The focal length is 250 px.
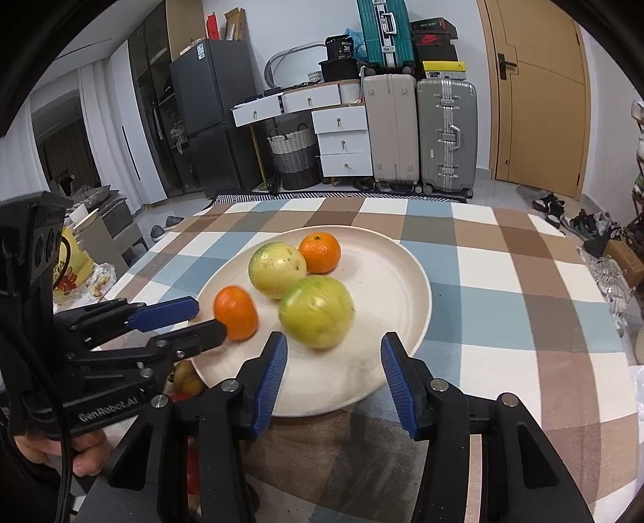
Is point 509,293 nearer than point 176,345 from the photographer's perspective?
No

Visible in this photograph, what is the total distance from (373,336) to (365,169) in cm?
167.8

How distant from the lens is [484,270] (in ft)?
0.756

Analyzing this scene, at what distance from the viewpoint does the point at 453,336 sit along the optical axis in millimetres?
180

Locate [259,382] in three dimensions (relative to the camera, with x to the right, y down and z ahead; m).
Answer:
(-0.026, 0.037, 0.079)

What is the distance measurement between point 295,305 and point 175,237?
0.411m

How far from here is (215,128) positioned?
167.9cm

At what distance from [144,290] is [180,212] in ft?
8.031

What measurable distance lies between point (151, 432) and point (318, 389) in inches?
4.95

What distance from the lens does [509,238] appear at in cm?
26.5

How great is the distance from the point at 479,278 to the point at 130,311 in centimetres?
31.8

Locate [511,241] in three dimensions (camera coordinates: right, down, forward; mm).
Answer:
(234, -48, 260)

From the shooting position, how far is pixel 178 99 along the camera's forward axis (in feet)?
5.055

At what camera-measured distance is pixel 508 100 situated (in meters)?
1.217

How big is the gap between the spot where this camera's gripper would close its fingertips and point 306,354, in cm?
6.8

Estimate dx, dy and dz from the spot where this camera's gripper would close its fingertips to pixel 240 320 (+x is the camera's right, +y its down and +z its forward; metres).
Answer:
(-0.075, -0.003, 0.056)

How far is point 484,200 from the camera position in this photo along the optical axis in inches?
56.12

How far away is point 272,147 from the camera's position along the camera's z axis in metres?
1.750

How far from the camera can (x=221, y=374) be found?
16.9cm

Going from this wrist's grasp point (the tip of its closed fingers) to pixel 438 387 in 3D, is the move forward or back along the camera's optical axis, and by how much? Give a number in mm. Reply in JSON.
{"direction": "back", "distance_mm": 56}

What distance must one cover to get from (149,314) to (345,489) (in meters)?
0.181

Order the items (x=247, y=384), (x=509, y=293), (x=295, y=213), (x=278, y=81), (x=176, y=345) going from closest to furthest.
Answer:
(x=247, y=384) < (x=176, y=345) < (x=509, y=293) < (x=295, y=213) < (x=278, y=81)

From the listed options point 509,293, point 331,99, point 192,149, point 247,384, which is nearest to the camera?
point 247,384

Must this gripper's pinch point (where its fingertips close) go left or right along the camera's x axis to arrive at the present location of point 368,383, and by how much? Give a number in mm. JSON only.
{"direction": "right", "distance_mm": 23}

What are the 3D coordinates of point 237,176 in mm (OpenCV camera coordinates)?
(-860, -909, 1954)

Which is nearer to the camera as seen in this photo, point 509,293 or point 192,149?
point 509,293

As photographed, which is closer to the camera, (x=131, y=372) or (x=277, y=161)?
(x=131, y=372)
